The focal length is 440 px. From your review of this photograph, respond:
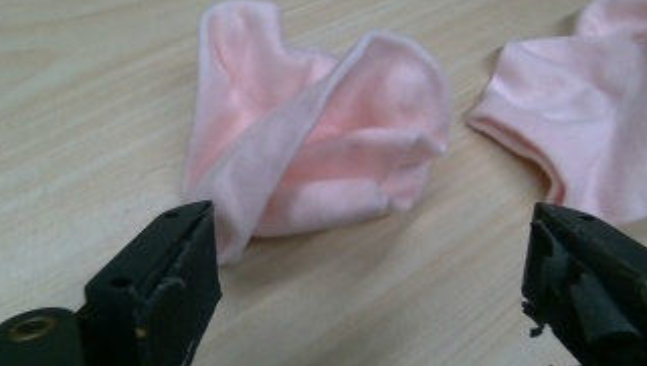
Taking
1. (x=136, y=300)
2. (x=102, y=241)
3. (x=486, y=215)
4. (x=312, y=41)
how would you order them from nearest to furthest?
(x=136, y=300) → (x=102, y=241) → (x=486, y=215) → (x=312, y=41)

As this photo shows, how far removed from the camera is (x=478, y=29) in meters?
0.201

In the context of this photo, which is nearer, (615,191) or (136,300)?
(136,300)

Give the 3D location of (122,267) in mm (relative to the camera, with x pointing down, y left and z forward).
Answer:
(13, 31, 68)

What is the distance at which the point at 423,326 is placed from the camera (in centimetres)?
13.2

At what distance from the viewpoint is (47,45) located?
0.161 metres

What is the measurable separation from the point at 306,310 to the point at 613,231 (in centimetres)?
8.3

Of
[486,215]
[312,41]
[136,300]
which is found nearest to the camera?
[136,300]

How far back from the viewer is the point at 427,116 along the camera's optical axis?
139mm

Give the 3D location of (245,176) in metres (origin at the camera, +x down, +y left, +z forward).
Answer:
(-0.002, 0.021, 0.120)

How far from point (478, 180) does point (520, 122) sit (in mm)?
28

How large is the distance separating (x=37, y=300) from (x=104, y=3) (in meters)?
0.115

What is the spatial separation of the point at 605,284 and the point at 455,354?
0.221ft

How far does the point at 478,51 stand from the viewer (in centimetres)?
19.4

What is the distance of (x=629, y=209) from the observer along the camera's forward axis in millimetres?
150

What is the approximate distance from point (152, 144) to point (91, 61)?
0.042m

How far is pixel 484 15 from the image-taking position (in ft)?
0.678

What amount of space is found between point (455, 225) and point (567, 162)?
0.157ft

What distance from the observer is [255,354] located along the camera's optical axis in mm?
122

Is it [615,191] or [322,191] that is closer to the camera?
[322,191]

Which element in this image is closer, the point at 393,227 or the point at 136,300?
the point at 136,300

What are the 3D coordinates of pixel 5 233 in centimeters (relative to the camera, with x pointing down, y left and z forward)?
(1.5, 9.2, 12.7)

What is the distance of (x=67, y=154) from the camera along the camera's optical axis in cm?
14.2
